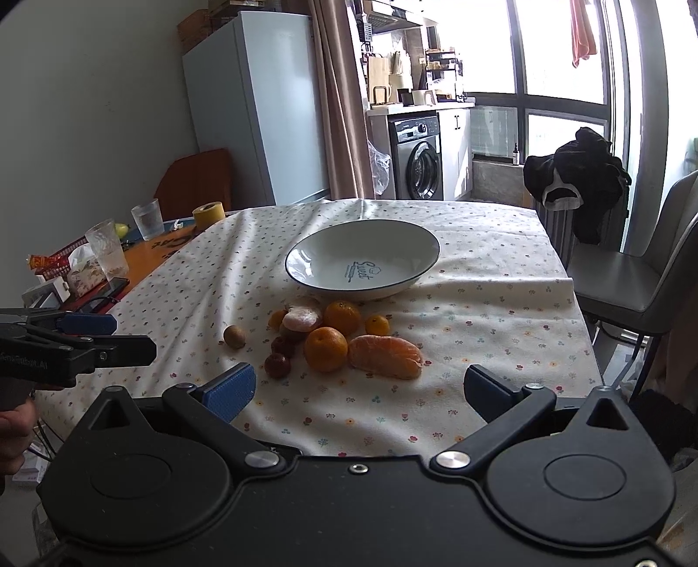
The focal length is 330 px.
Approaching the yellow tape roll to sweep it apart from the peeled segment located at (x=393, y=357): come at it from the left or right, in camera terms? right
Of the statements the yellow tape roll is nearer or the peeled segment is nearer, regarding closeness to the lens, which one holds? the peeled segment is nearer
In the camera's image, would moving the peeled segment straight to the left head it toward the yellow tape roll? yes
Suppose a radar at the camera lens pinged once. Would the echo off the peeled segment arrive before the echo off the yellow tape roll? yes
